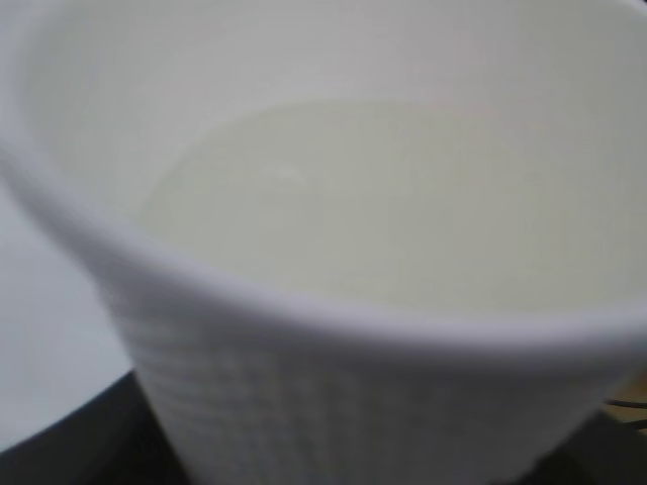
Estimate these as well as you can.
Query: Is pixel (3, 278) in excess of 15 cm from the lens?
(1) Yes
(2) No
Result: 1
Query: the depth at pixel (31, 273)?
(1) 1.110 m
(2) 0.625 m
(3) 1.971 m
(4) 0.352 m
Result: 4
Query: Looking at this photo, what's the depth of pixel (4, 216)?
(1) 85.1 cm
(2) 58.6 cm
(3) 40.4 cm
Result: 3
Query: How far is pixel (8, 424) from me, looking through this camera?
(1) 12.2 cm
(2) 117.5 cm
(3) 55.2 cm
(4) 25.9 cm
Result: 4
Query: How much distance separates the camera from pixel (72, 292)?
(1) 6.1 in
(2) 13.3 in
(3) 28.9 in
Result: 2
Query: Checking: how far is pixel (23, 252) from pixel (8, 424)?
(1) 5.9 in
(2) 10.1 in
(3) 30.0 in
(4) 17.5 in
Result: 1
